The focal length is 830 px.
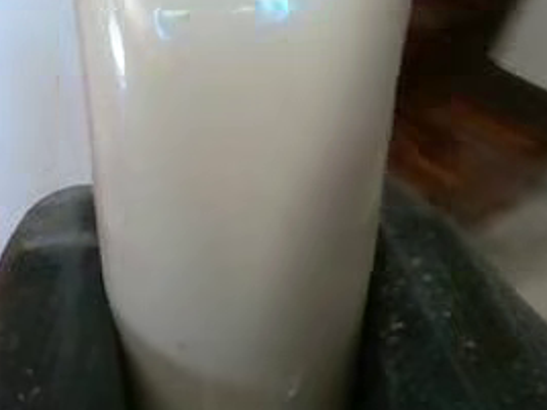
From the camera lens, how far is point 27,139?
2.511ft

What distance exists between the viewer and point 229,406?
0.064 meters

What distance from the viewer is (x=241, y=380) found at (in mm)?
64

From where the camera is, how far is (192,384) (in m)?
0.064
